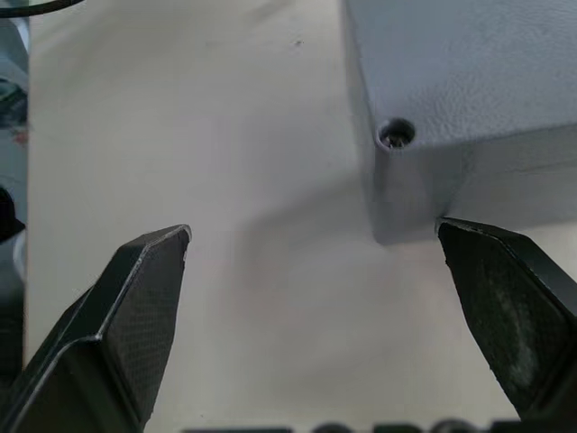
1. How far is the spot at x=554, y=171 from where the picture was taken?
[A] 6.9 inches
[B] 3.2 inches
B
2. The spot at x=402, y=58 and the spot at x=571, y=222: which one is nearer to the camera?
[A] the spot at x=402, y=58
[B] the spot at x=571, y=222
A
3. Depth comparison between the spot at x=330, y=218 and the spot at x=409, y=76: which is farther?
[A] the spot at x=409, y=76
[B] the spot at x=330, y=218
B
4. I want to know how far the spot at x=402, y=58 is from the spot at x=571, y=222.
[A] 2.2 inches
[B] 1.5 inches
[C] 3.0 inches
C
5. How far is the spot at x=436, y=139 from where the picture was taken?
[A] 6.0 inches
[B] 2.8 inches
B
